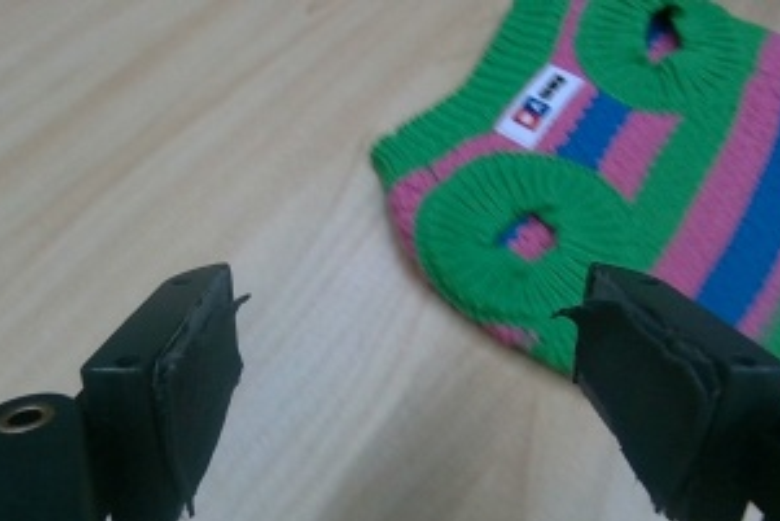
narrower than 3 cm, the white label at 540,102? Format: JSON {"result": true}
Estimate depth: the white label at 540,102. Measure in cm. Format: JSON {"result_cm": 19.3}
